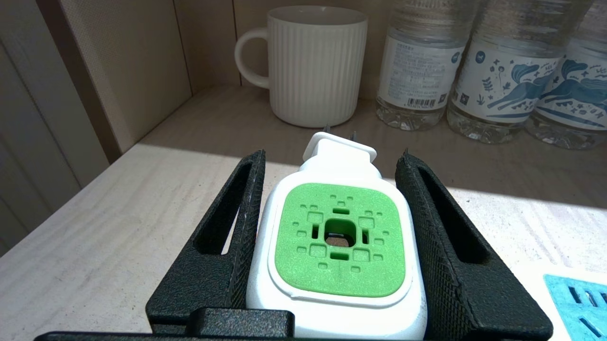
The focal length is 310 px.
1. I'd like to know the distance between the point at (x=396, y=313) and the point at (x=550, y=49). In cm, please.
28.6 centimeters
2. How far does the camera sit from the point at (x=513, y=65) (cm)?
25.8 centimeters
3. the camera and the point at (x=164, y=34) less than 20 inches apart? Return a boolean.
true
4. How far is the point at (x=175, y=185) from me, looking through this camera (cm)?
23.5 centimeters
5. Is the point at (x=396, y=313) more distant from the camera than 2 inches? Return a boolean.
true
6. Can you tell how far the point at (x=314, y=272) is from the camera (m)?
0.077 meters
